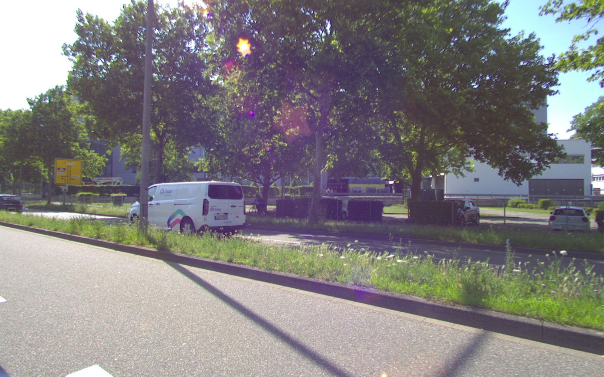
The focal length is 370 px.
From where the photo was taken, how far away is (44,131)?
38.6m

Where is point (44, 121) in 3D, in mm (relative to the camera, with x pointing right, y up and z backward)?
(-28845, 7333, -39842)

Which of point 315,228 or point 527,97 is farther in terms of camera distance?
point 527,97

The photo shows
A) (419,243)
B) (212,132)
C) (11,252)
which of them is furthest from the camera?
(212,132)

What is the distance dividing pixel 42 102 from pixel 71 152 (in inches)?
252

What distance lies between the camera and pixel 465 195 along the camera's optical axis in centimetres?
5810

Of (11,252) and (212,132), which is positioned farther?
(212,132)

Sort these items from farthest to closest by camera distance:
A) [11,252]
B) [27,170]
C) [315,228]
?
1. [27,170]
2. [315,228]
3. [11,252]

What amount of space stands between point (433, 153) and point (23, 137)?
1635 inches

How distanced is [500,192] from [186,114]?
58.4 m

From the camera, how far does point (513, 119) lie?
19.0 meters

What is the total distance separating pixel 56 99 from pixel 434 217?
139 feet

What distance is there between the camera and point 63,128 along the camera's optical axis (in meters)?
39.9

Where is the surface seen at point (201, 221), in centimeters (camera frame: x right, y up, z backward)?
(-326, -104, -1181)

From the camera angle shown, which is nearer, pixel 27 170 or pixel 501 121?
pixel 501 121

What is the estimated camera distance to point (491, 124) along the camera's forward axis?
23.1 m

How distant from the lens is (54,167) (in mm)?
46241

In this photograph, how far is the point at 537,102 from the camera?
2277cm

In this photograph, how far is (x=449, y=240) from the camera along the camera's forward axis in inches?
475

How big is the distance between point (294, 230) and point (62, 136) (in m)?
40.0

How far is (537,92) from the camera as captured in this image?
21147 mm

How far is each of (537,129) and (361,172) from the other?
11786 millimetres

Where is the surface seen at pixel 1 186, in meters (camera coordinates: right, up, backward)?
(-49.05, 0.38, -57.77)
